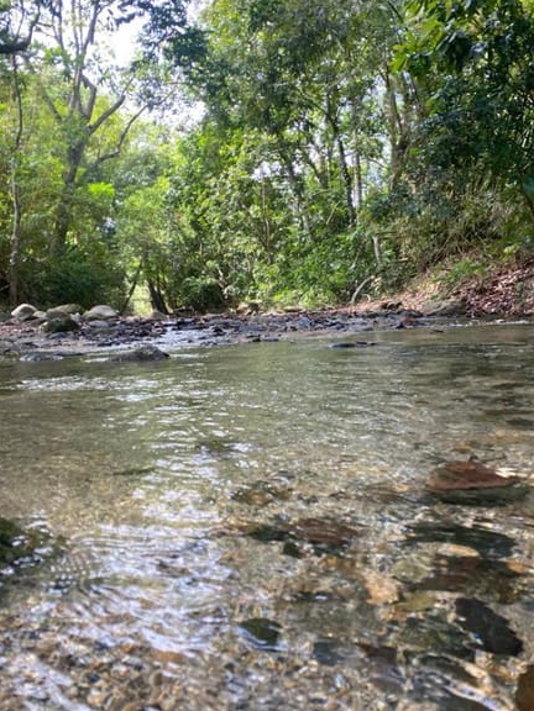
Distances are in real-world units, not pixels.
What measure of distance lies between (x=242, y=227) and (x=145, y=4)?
6.65m

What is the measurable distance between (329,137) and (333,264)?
3169 mm

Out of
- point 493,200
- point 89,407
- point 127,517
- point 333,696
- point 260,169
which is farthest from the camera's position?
point 260,169

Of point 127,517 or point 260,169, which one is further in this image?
point 260,169

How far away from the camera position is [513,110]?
693 cm

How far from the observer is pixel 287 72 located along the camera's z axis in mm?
12062

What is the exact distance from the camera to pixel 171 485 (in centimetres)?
129

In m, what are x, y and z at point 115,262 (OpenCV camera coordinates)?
(-4.88, -3.01, 19.45)

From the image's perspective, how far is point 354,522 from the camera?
1.07m

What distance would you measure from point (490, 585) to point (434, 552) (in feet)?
0.39

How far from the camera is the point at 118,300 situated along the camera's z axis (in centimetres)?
1963

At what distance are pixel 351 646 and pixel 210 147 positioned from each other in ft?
58.5

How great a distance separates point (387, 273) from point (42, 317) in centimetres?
634

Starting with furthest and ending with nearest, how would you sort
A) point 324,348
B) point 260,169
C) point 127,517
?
point 260,169
point 324,348
point 127,517

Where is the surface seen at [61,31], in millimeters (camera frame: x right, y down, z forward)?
(-6652, -10492, 19627)

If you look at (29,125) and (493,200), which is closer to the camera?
(493,200)

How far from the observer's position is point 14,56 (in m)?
13.4

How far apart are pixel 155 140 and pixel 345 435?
28.7 metres

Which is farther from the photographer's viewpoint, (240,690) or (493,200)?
(493,200)

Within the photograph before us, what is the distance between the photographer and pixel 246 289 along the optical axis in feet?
56.4

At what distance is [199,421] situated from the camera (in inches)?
77.5

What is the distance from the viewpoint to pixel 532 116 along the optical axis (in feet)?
23.8

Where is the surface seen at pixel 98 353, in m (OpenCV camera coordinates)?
(-1.39, -0.02, 4.96)
